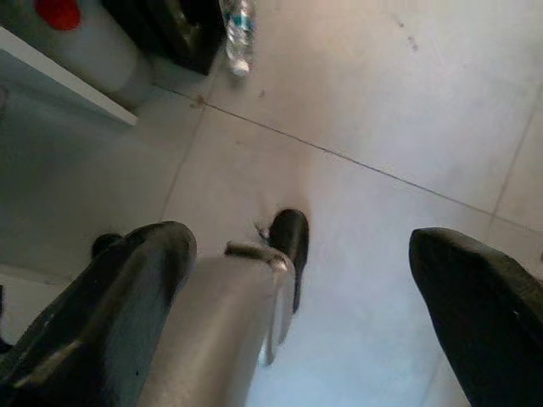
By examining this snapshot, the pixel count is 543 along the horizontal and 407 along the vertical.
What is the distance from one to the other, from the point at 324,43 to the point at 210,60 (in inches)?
8.27

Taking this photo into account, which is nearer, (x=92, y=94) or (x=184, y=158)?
(x=92, y=94)

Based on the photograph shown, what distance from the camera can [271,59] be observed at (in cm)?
62.3

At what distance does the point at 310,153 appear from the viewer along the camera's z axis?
2.057 feet

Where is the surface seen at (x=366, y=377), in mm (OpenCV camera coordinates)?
(179, 331, 637)

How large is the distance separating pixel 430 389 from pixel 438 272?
2.258 ft

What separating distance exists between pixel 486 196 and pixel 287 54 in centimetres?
45.5

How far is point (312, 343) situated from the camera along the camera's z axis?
636 mm

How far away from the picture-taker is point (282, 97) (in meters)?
0.62

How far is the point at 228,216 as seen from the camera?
2.074 ft

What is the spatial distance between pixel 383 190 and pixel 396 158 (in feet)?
0.21

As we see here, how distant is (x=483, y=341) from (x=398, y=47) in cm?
66.8

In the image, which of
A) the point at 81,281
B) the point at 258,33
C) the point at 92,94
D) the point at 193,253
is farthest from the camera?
the point at 258,33

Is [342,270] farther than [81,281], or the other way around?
[342,270]

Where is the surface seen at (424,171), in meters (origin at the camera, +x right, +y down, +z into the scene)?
(0.285, -0.056, 0.628)

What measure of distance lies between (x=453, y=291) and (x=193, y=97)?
0.62 meters

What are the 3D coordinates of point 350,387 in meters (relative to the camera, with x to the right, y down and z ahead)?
(0.151, 0.349, 0.639)

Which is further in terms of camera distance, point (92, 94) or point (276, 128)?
point (276, 128)

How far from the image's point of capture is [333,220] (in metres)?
0.63

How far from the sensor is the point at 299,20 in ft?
2.04

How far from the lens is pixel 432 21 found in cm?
63.0

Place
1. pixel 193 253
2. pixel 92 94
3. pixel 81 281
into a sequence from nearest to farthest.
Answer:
pixel 81 281, pixel 193 253, pixel 92 94

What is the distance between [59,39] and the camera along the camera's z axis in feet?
1.33
